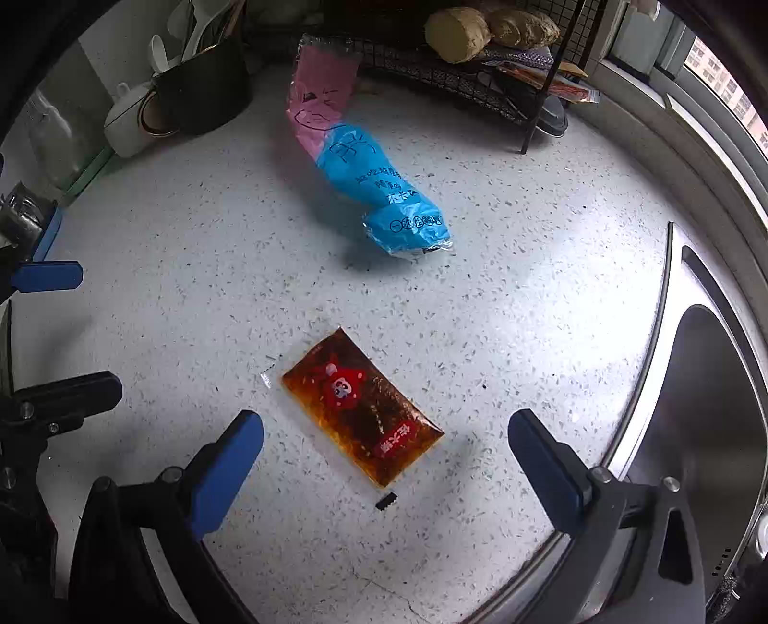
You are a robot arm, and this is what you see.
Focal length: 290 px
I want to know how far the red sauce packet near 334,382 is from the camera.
The estimated depth of the red sauce packet near 334,382 from the camera is 0.124 m.
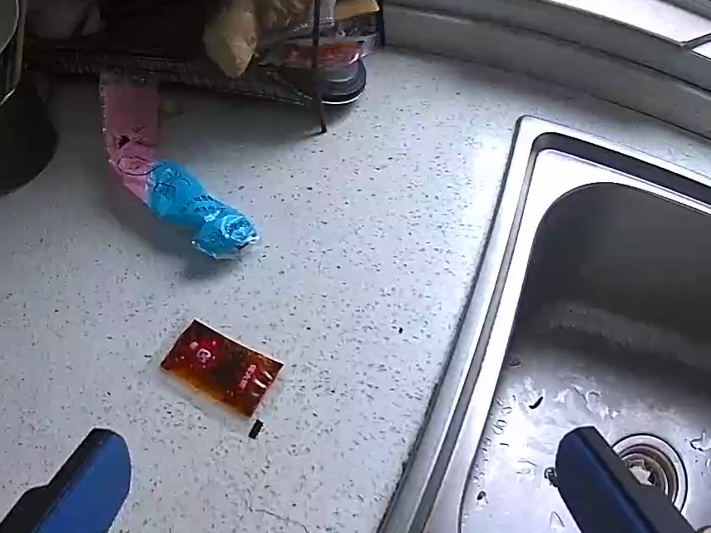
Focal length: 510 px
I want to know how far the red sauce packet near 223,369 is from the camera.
The estimated depth of the red sauce packet near 223,369 from the camera is 0.280 m.
